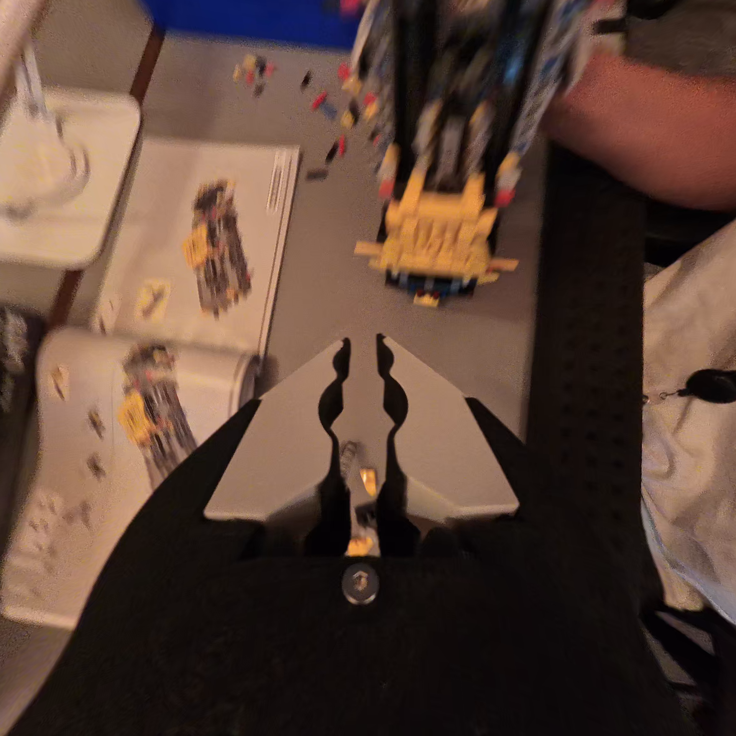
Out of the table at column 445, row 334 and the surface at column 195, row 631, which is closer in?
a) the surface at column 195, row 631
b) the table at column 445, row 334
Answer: a
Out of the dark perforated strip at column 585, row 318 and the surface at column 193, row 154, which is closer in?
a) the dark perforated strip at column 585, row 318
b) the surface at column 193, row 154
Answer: a
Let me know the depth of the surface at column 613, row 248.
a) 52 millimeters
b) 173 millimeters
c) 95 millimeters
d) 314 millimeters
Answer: d
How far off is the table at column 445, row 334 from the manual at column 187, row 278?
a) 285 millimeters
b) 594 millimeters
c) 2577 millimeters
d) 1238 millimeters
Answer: a
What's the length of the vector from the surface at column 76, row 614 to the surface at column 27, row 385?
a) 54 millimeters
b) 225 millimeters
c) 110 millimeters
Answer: b
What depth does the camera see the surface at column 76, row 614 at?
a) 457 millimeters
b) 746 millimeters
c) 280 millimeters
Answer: c
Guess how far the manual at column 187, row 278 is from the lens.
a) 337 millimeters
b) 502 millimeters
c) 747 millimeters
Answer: a
